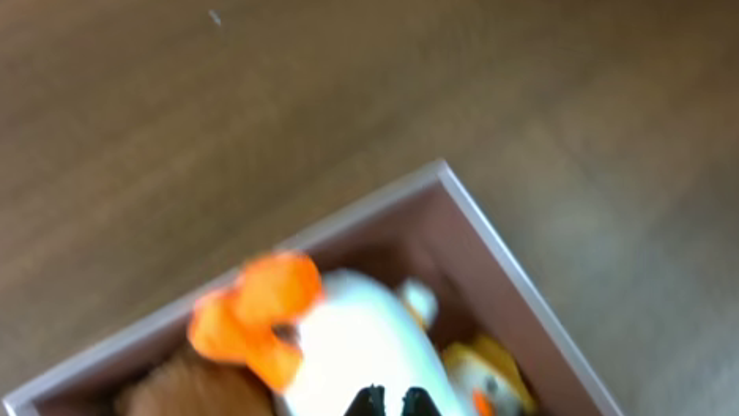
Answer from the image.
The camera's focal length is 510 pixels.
- Distance, the white-and-orange plush toy at column 352, row 347 to point column 446, row 270? [m]
- 0.082 m
- quick q: point column 446, row 270 under 0.62 m from the cam?
- yes
- Which one is more distant from the lens: point column 282, row 37 or the white-and-orange plush toy at column 352, row 347?
- point column 282, row 37
- i need the depth for point column 516, row 383
[m]
- 0.241 m
- How far is point column 440, row 136 from me, looking through this camera? [m]
- 0.338 m
